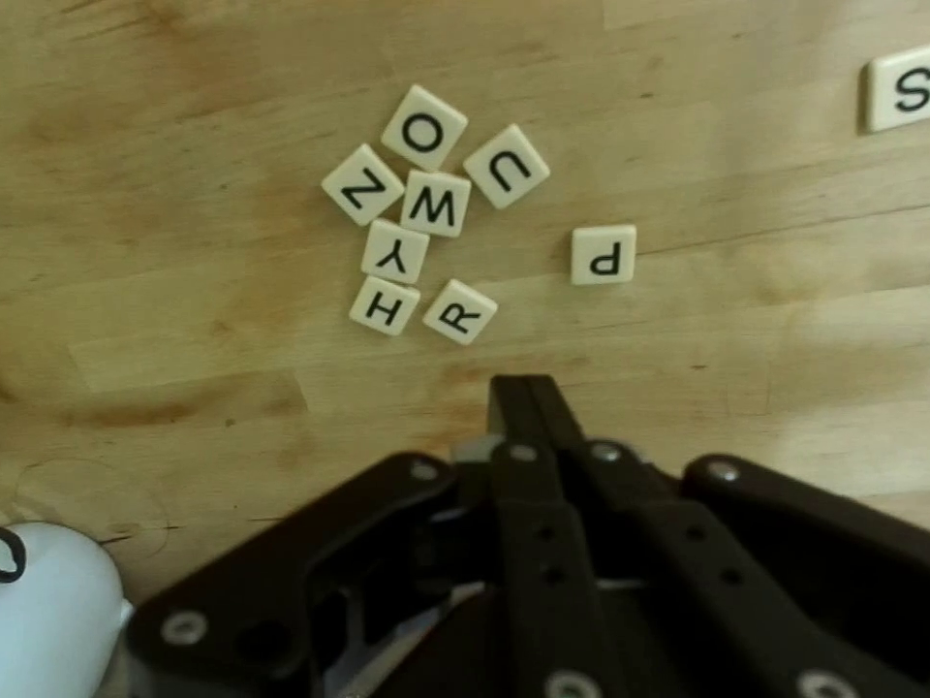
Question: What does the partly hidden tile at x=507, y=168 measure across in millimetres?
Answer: 19 millimetres

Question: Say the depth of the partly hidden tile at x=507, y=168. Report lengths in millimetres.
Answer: 206 millimetres

